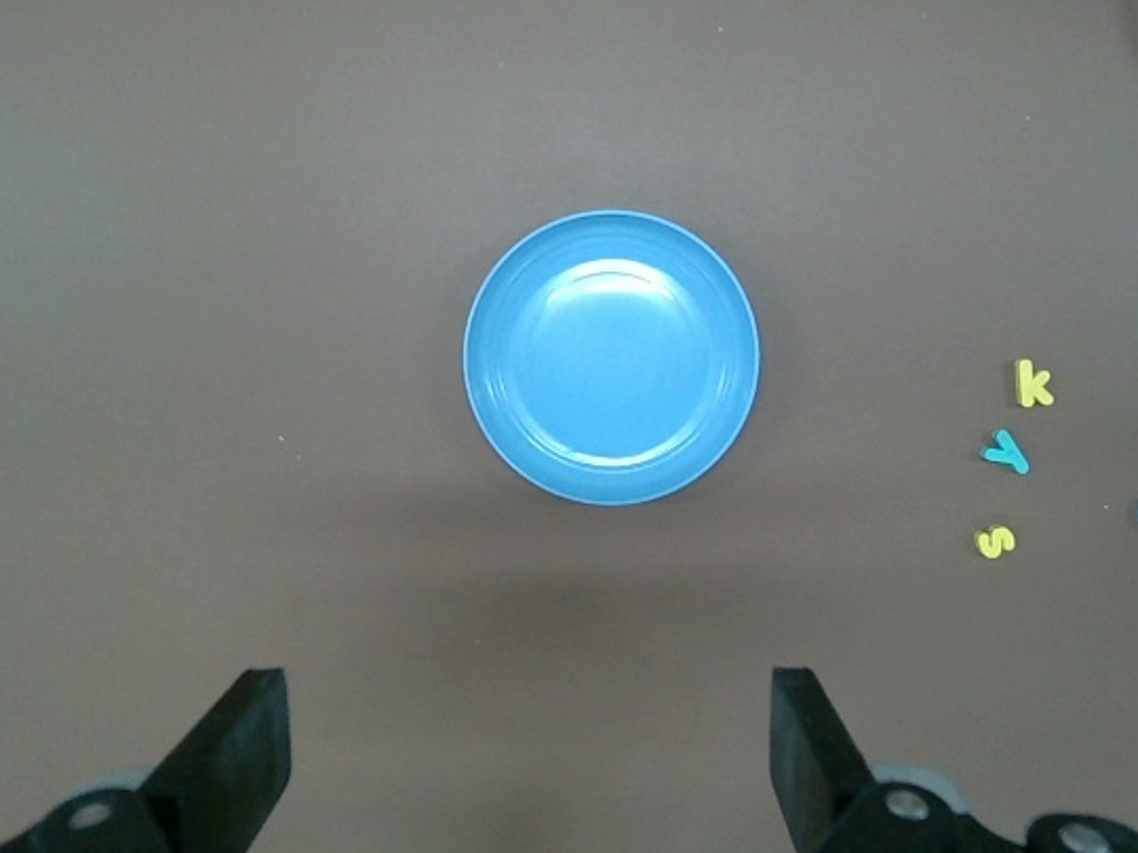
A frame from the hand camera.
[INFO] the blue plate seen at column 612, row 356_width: 20 cm
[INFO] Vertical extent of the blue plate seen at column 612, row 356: 2 cm
